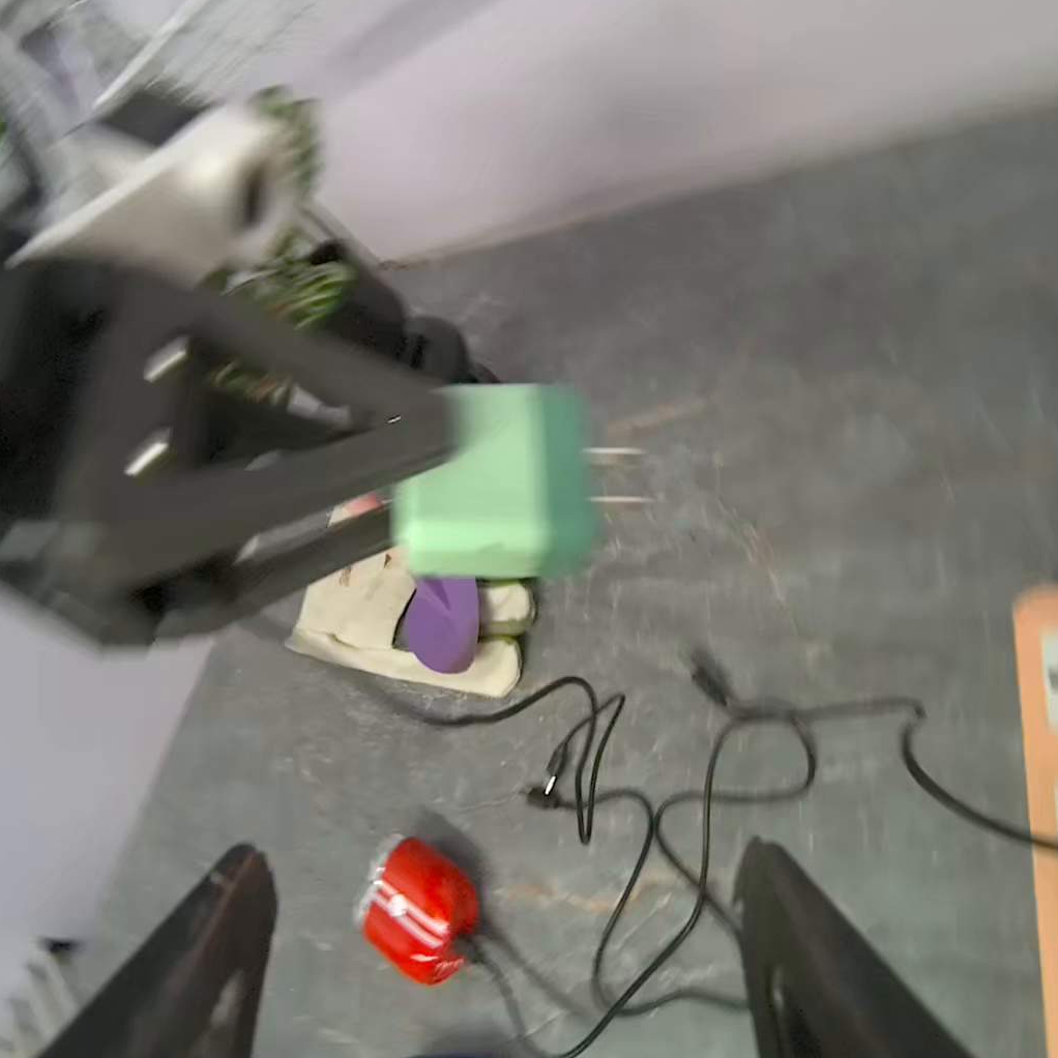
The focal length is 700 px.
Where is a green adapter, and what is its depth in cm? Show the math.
Pixel: (495, 518)
Endpoints: (494, 385), (494, 578)
Apparent span = 578 − 385 = 193 px
Real span ≈ 4.2 cm
Distance from the camera = focal length × real span / apparent span = 700 × 4.2 / 193 = 15.2 cm
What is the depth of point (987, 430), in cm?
33.3
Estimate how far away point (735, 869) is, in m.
0.315
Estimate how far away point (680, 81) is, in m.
0.502
